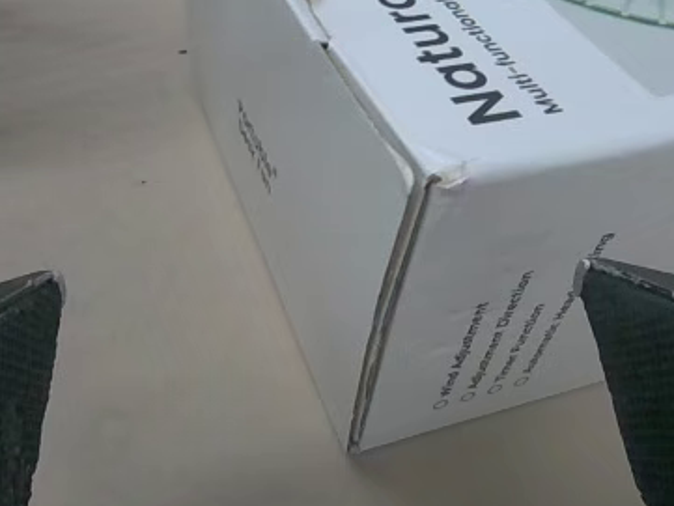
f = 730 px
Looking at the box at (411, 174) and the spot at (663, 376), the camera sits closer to the spot at (663, 376).
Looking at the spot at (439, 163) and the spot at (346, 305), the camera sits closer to the spot at (439, 163).
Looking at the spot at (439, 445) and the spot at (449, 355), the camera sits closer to the spot at (449, 355).
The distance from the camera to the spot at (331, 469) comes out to 0.17 m.
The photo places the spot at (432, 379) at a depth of 0.15 m.
